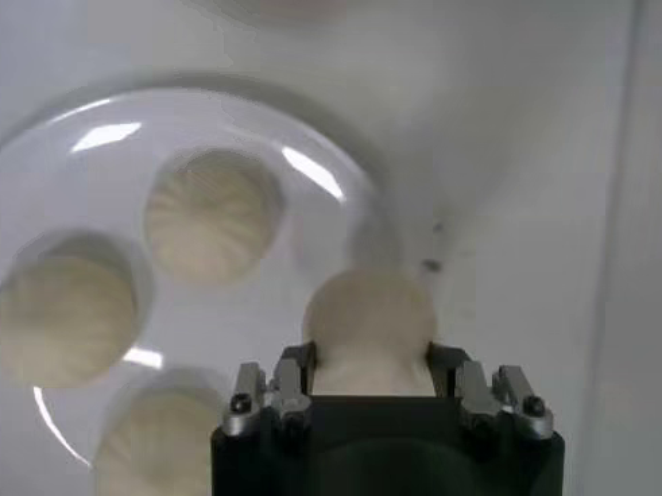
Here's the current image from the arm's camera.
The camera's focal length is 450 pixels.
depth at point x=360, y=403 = 161 millimeters
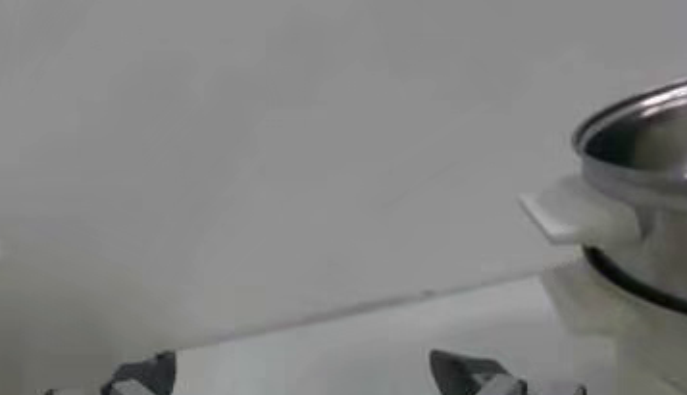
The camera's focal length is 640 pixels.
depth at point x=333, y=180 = 729 millimeters
